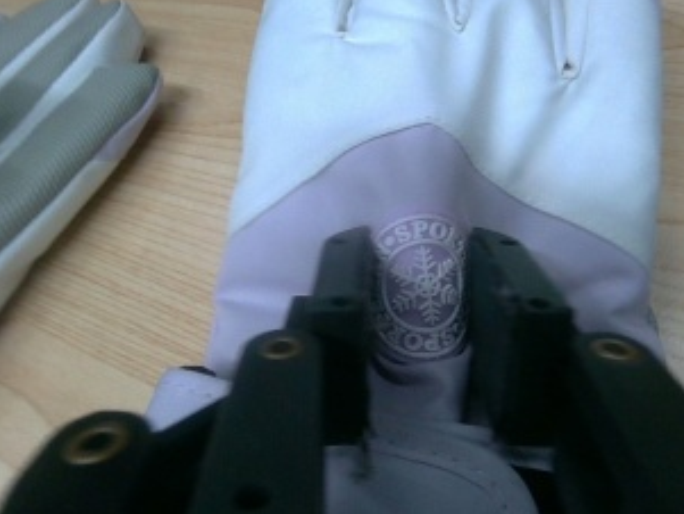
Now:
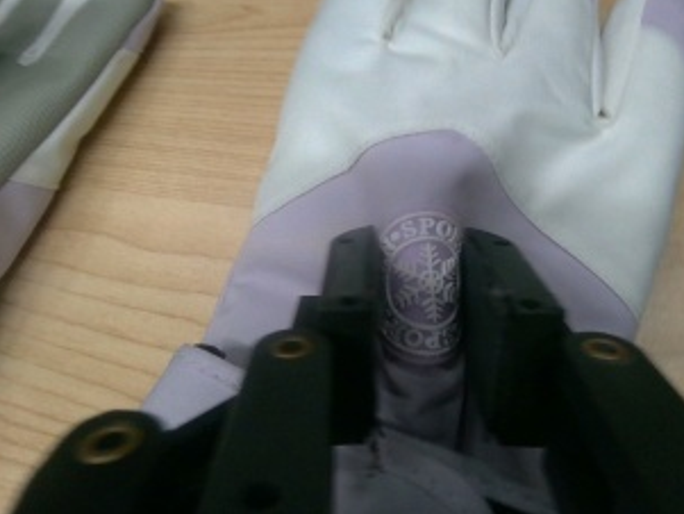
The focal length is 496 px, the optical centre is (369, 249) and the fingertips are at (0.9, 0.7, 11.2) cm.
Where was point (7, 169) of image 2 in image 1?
out of view
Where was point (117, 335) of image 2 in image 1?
out of view
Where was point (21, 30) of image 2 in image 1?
out of view
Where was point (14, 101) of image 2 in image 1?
out of view
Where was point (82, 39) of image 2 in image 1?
[50, 146]
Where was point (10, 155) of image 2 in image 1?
out of view
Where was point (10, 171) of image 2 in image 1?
out of view
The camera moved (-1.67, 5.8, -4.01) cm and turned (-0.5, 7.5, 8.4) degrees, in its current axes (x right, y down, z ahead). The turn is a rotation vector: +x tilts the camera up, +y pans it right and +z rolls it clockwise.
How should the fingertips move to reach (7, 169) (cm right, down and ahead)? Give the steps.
Match in image 1: out of view, so can't triangulate
Depth ≈ 15.0 cm
Right of the camera ≈ -11.1 cm
Down from the camera ≈ -2.5 cm
From the fingertips = (right, down, depth) − fingertips = (-11.1, -2.5, 15.0) − (0.9, 0.7, 11.2) = (-12.0, -3.2, 3.8) cm
Between the fingers? no
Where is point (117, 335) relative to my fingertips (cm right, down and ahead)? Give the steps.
Match in image 1: out of view, so can't triangulate
Depth ≈ 14.4 cm
Right of the camera = (x − centre x) × depth / focal length = (117 − 369) × 14.4 / 496 = -7.3 cm
Down from the camera = (y − centre y) × depth / focal length = (335 − 249) × 14.4 / 496 = 2.5 cm
From the fingertips = (right, down, depth) − fingertips = (-7.3, 2.5, 14.4) − (0.9, 0.7, 11.2) = (-8.2, 1.8, 3.2) cm
Between the fingers? no
